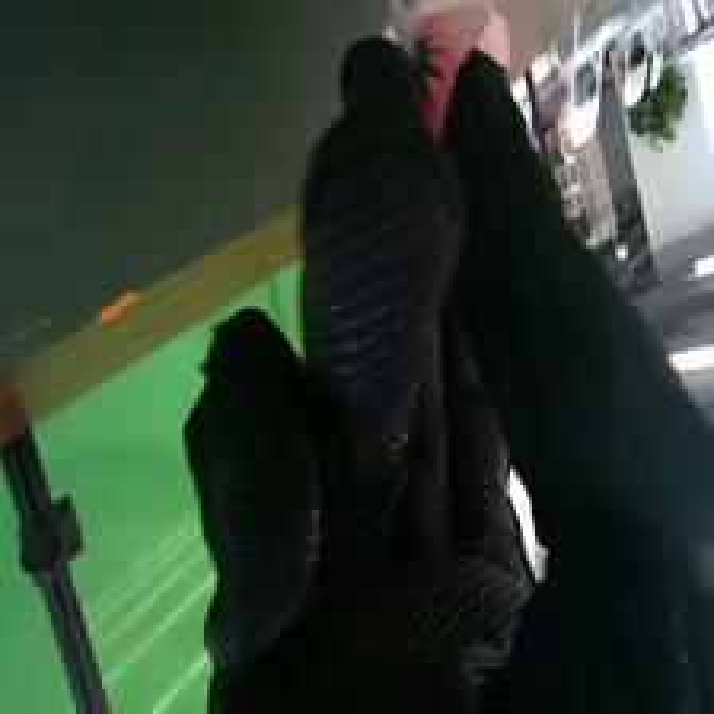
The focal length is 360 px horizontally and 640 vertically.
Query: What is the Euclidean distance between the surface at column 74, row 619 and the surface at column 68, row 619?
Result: 0.4 centimetres
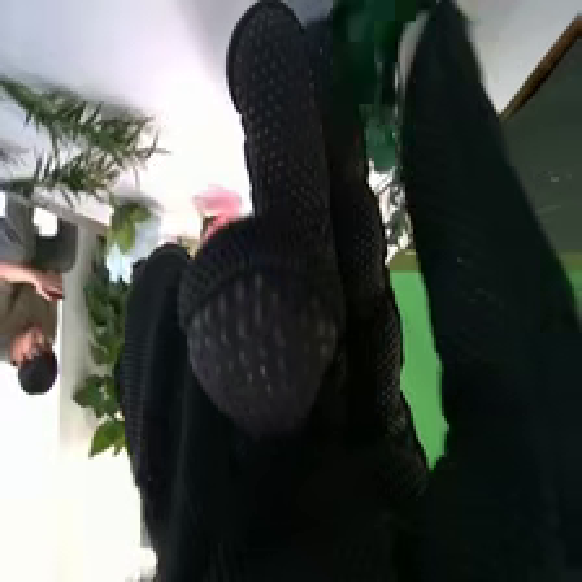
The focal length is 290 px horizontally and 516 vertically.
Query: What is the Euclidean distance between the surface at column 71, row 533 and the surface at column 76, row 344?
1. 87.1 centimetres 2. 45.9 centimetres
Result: 1. 87.1 centimetres
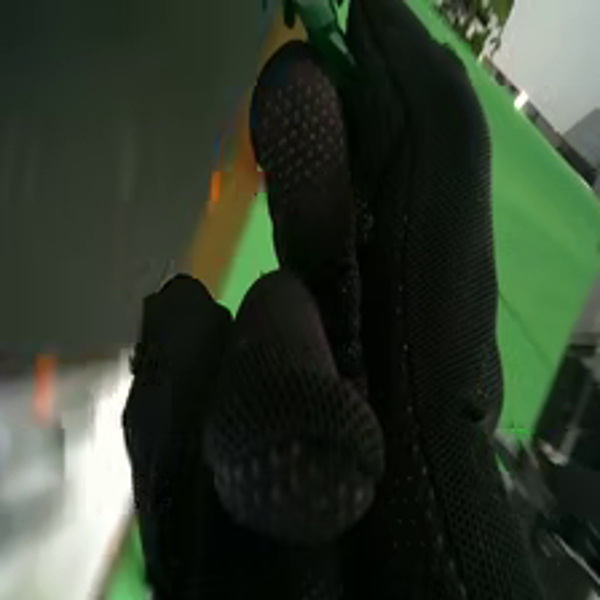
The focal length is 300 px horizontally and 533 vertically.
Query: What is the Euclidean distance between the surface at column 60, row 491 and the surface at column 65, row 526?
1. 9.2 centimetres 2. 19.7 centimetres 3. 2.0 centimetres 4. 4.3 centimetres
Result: 4. 4.3 centimetres
